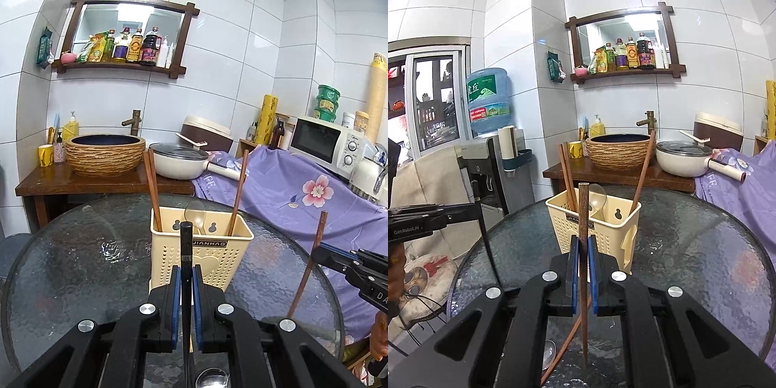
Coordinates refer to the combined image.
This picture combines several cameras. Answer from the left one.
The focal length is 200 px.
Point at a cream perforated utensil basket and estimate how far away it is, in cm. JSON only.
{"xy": [202, 252], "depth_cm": 27.2}
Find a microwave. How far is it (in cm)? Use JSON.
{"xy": [323, 145], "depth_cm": 81.1}
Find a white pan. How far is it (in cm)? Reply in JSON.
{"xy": [179, 161], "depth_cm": 81.0}
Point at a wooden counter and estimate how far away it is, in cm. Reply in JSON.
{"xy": [84, 182], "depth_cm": 72.0}
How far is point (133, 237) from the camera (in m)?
0.489
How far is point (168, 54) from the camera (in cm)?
82.8
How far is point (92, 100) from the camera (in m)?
0.896
